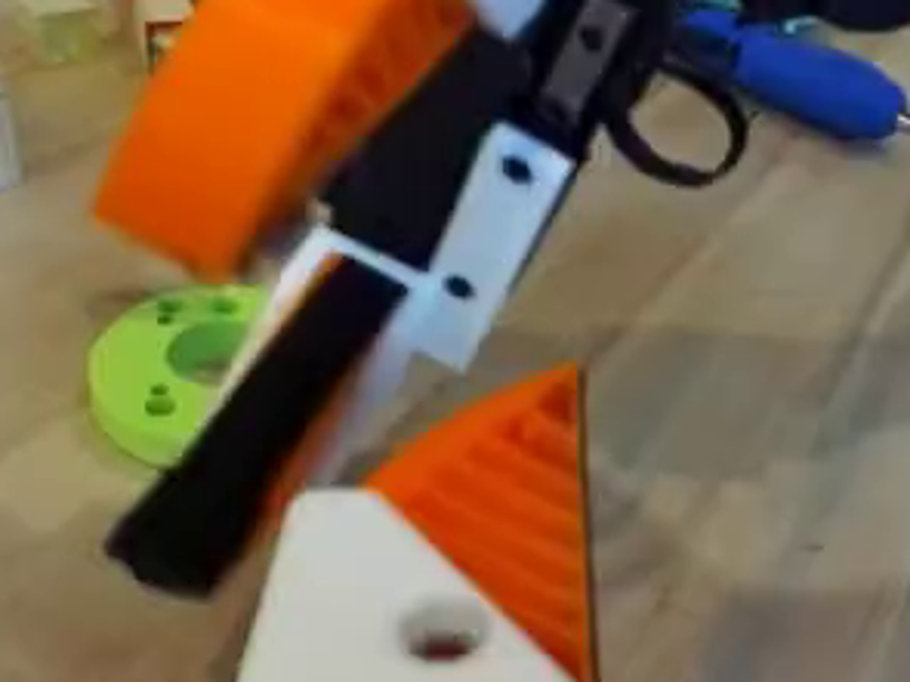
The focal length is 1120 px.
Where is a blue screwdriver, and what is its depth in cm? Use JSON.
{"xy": [803, 75], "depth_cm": 66.6}
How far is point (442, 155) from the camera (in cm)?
22.4
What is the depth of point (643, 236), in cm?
55.3
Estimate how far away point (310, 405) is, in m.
0.23
